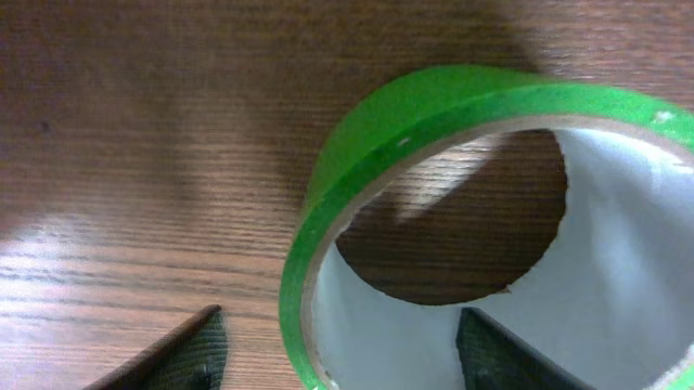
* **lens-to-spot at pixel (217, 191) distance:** 113mm
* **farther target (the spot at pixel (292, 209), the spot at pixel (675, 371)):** the spot at pixel (292, 209)
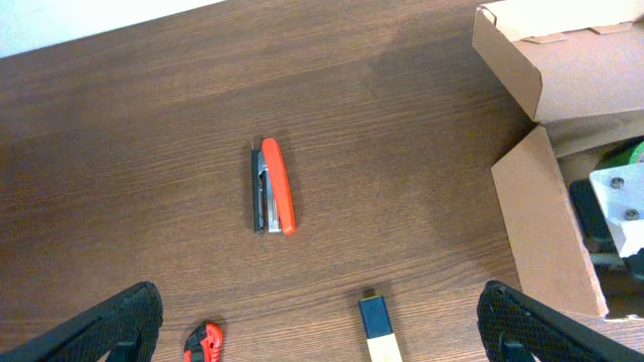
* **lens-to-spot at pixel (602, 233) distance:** 184mm
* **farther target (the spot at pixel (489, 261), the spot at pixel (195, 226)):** the spot at pixel (195, 226)
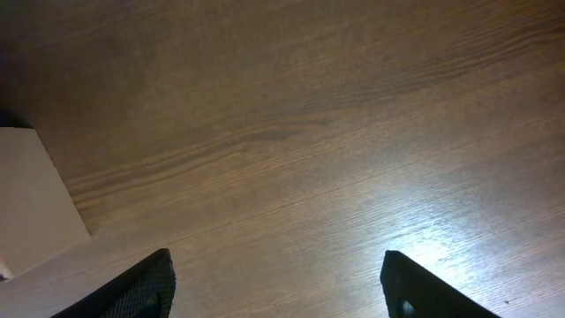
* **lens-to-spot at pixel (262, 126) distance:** 319mm
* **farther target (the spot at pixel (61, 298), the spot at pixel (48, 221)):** the spot at pixel (61, 298)
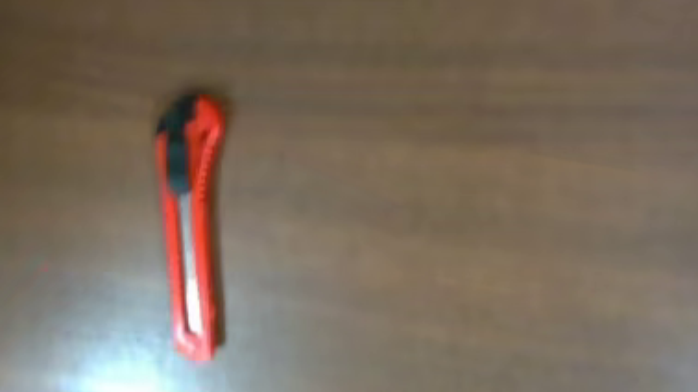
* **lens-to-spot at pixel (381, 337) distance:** 317mm
